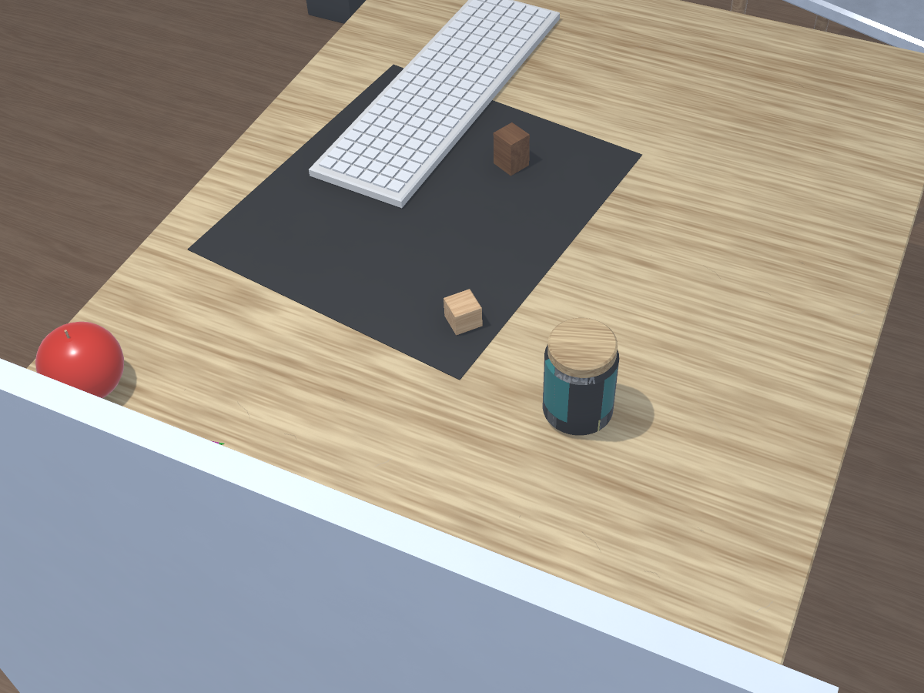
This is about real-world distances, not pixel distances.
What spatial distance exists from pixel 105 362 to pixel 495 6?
78.0 cm

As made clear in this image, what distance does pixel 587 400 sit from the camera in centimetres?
103.3

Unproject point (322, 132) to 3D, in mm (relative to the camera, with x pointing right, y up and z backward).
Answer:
(-177, 270, -1399)

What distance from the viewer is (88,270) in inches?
86.72

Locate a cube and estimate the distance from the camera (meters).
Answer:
[463, 312], 1.149 meters

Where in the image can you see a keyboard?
(434, 100)

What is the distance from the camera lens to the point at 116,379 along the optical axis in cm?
110.6

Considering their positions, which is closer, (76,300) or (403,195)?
(403,195)

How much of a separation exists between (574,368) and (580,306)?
7.88 inches

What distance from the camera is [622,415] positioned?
1095mm

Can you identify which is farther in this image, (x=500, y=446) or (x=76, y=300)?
(x=76, y=300)

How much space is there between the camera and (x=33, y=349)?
6.791 ft

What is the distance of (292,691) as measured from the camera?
0.874 meters

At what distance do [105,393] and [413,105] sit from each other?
0.546 meters

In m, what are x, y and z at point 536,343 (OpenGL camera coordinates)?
(0.078, 0.003, -1.160)

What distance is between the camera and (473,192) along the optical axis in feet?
4.319

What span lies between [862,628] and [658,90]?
85.6 centimetres

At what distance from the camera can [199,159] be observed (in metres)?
2.418

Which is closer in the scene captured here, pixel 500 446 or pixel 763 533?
pixel 763 533
